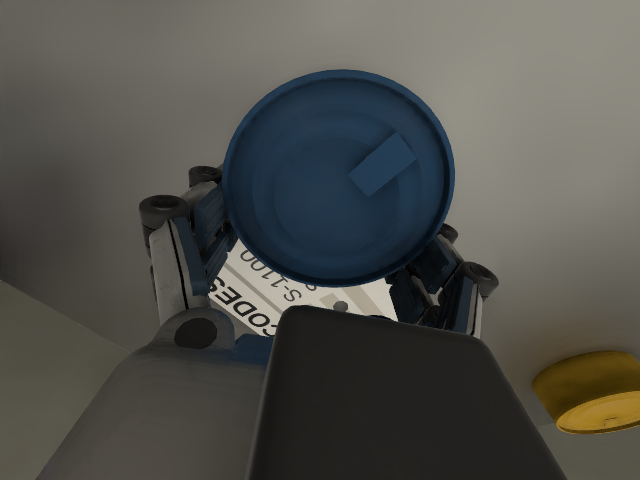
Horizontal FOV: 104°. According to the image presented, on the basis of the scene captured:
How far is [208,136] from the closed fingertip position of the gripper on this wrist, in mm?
109

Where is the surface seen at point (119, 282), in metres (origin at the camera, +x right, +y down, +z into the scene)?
(-0.212, 0.045, 0.262)

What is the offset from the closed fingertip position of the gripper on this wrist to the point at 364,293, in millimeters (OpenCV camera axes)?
(47, 67, 114)

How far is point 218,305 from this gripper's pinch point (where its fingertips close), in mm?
195

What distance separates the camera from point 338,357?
28 mm

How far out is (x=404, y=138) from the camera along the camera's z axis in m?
0.094

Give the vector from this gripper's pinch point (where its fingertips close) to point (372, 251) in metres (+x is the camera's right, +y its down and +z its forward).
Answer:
(0.026, 0.016, -0.025)

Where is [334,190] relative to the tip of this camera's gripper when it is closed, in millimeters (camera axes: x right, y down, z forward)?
(6, -11, -42)

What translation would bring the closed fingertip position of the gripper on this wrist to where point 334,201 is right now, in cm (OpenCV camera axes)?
(0.6, -0.7, -4.0)

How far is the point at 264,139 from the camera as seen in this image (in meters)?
0.096

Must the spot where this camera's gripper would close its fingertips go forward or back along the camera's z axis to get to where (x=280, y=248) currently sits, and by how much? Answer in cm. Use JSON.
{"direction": "back", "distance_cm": 2.6}

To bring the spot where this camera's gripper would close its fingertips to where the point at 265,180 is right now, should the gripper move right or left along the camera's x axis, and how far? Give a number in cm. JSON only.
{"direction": "left", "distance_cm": 2.4}

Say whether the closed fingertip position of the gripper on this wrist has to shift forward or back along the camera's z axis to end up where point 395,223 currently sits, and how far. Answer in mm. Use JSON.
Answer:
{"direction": "back", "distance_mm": 34}

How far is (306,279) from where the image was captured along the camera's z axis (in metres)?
0.133

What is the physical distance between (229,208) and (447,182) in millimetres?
93

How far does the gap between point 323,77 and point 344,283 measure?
9.3 cm

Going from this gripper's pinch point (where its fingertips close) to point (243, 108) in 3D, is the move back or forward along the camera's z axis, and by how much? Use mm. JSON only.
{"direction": "forward", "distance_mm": 20}

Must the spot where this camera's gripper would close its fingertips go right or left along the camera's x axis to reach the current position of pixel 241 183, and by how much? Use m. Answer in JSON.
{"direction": "left", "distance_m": 0.034}

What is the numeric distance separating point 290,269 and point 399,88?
0.093 meters

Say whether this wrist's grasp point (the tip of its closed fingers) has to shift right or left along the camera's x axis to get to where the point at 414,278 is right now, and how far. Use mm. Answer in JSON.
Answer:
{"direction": "right", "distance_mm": 50}
